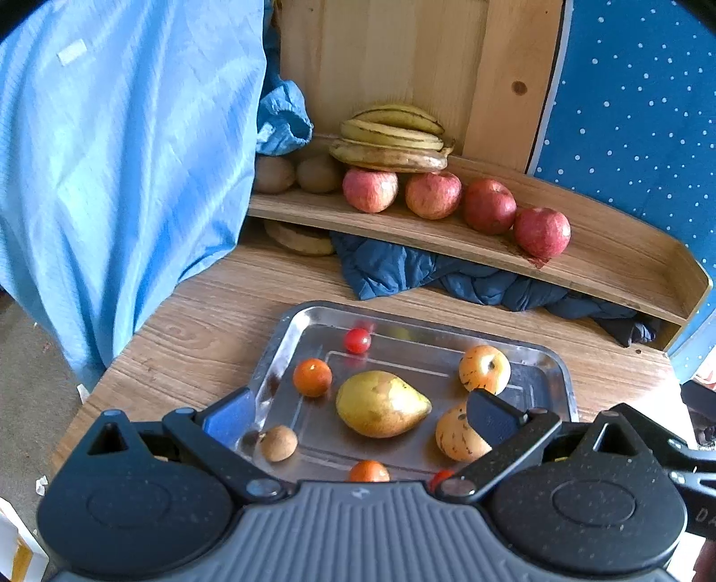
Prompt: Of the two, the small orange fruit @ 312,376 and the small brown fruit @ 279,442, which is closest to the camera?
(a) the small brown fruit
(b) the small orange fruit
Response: a

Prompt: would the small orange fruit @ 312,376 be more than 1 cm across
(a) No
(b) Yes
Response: b

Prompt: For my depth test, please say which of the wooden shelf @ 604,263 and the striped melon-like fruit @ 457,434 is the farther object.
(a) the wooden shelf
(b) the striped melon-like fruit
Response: a

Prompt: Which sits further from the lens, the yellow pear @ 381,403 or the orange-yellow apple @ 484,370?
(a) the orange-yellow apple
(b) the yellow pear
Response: a

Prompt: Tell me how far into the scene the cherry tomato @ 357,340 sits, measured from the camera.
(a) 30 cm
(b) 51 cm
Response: a

